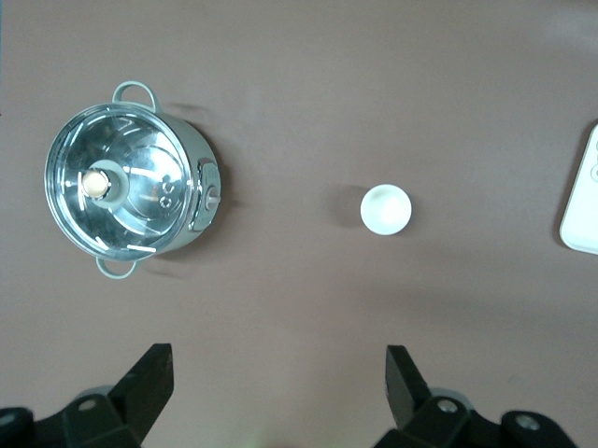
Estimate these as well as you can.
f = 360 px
[request] In this image, which is closer: point (93, 247) or point (219, 268)?
[reply] point (93, 247)
